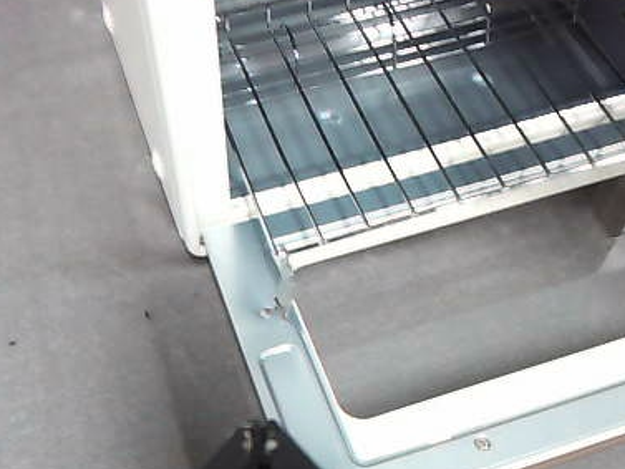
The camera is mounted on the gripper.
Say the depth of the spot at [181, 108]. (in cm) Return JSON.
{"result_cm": 31.1}
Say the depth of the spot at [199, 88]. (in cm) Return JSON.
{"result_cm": 30.5}
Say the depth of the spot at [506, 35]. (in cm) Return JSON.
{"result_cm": 50.7}
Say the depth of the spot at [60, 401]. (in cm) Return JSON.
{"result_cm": 36.8}
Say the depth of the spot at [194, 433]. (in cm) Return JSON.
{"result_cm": 36.1}
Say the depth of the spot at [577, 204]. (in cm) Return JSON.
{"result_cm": 45.2}
